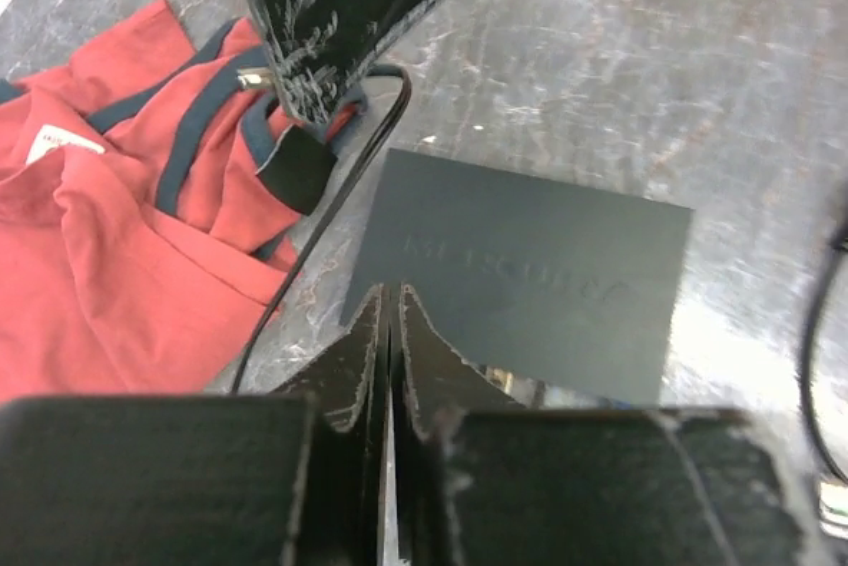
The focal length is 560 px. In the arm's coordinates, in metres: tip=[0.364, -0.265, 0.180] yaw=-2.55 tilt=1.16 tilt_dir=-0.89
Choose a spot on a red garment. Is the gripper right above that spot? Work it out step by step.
Red garment: at (69, 287)
Going straight down, the gripper lands at: (456, 344)
Error right in the image ≈ -0.216 m
Error up in the image ≈ 0.032 m
Image right, in the arm's axes = (cos(yaw), sin(yaw)) = (cos(-2.55), sin(-2.55)) = (-0.830, -0.558)
Image up, in the arm's axes = (-sin(yaw), cos(yaw)) = (0.558, -0.830)
Move = error right · image right + error up · image up = -0.216 · (-0.830, -0.558) + 0.032 · (0.558, -0.830) = (0.197, 0.094) m
Goal = tip + move = (0.364, -0.265) + (0.197, 0.094) = (0.561, -0.171) m
Distance to move = √(0.197² + 0.094²) = 0.218 m
Lined up (within 0.02 m)? 0.218 ≥ 0.02, so no
